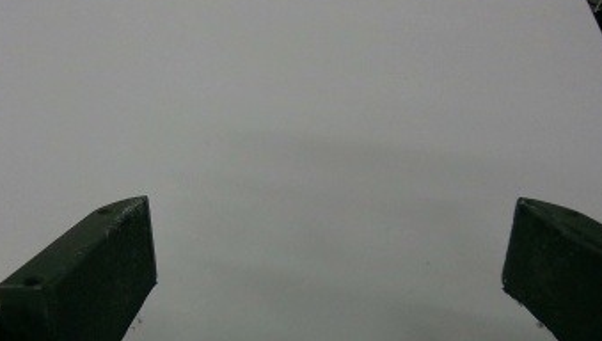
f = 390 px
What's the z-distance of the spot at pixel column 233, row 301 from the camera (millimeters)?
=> I'd estimate 124 mm.
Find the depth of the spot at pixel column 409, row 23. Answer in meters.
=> Close to 0.227 m.
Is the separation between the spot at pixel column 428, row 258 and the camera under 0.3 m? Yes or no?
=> Yes
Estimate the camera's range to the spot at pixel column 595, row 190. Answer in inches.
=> About 6.0 in from the camera.
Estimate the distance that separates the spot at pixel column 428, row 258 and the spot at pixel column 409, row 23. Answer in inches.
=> That's roughly 5.9 in.
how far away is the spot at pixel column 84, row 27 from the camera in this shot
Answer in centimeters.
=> Roughly 23.0 cm from the viewpoint.
